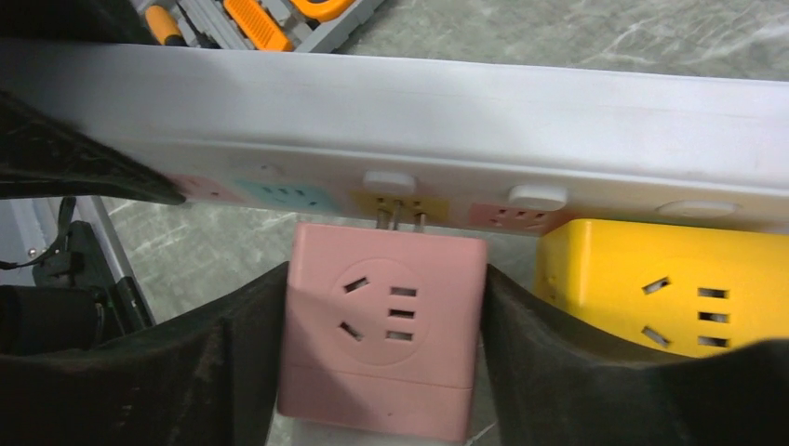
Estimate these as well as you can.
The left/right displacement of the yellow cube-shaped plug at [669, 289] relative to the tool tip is 76 millimeters right.
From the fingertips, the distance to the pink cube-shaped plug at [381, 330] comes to 38 millimeters.
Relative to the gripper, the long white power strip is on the right.
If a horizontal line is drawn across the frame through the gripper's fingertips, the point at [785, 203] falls above it.
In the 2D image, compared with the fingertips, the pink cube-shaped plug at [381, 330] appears lower.
